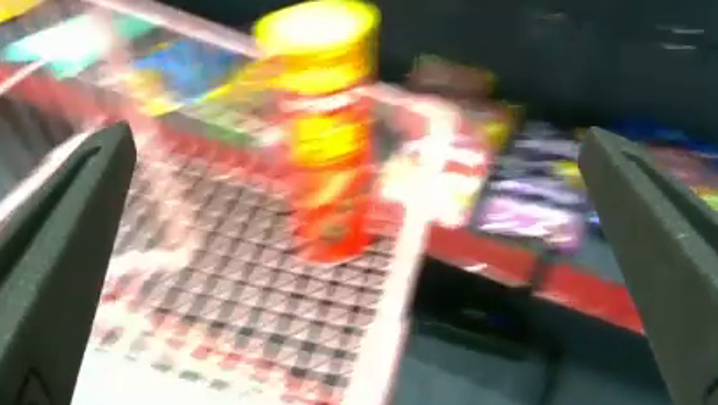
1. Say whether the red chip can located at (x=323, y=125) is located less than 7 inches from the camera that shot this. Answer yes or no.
No
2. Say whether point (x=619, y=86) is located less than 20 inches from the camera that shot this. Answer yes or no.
No
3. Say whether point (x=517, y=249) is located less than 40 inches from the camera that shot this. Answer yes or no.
Yes
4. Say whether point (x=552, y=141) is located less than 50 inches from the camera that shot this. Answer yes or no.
Yes
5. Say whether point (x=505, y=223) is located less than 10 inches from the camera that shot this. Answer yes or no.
No
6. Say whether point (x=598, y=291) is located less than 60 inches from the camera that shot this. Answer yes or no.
Yes
